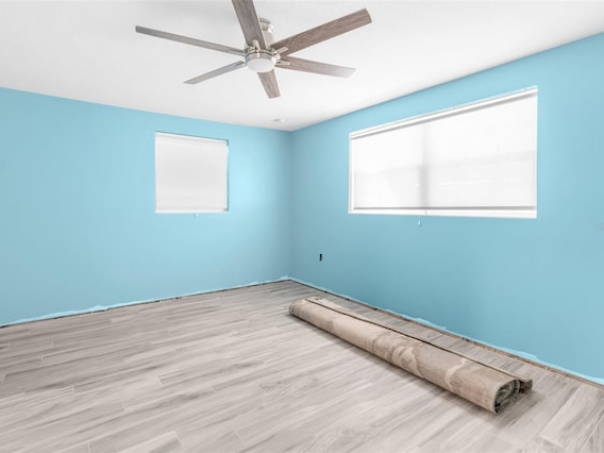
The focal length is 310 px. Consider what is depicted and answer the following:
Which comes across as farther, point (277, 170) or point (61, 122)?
point (277, 170)

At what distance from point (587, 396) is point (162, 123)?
5077 millimetres

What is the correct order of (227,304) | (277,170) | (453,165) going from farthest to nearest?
(277,170)
(227,304)
(453,165)

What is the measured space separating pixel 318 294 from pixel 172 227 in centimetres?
233

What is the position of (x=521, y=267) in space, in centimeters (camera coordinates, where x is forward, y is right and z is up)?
(278, 189, -35)

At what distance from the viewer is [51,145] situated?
352cm

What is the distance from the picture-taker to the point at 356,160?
4.44 metres

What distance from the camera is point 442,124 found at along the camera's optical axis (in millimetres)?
3425

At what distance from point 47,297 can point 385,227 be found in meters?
4.09

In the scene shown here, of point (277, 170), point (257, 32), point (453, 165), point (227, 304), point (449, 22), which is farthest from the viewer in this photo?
point (277, 170)

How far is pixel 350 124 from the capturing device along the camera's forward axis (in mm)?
4394

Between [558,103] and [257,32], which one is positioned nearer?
[257,32]

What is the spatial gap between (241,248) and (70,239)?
2269 mm

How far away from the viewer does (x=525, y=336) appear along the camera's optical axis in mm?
2749

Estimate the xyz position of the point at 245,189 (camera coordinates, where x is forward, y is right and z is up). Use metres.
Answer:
(5.06, -0.93, 0.59)

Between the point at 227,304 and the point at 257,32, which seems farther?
the point at 227,304

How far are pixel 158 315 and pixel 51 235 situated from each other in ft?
5.04

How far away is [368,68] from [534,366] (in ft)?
9.57

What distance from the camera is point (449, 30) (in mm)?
2305

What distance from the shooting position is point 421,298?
3.56m

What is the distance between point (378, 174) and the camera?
13.6ft

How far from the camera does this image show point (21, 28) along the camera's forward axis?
7.13ft

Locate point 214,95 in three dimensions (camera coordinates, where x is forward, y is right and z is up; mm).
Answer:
(3574, -1012, 1507)
